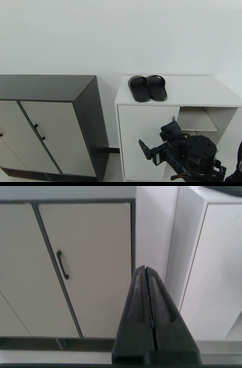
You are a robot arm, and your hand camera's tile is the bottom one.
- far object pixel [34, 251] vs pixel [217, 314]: Pixel [217, 314].
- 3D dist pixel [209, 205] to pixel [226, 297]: 11.2 inches.
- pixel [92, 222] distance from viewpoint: 14.3 inches.
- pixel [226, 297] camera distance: 18.5 inches.
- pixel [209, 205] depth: 12.9 inches.
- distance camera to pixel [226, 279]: 16.9 inches.
